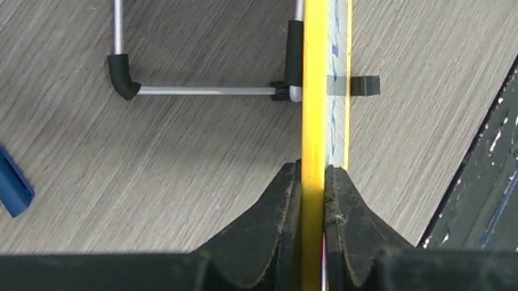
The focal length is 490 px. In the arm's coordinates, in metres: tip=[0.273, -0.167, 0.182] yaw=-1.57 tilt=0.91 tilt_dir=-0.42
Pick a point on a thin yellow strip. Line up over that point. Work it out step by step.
Thin yellow strip: pixel (316, 237)
Spot straight below the gripper: (182, 129)
Offset right in the picture ≈ -0.026 m, ignoring height (the point only appears right of the landing spot because of the viewpoint)
Offset up in the picture ≈ 0.000 m
Picture right, in the arm's axes = (cos(yaw), sin(yaw)) = (cos(-1.57), sin(-1.57)) = (0.001, -1.000)
Picture up, in the arm's axes = (-sin(yaw), cos(yaw)) = (1.000, 0.001)
Move = offset right × picture right + offset up × picture up = -0.026 × (0.001, -1.000) + 0.000 × (1.000, 0.001) = (0.000, 0.026) m
Goal = tip + move = (0.273, -0.167) + (0.000, 0.026) = (0.273, -0.141) m
Distance to move = √(0.000² + 0.026²) = 0.026 m
Lined up before the move (within 0.02 m)? 0.026 ≥ 0.02, so no
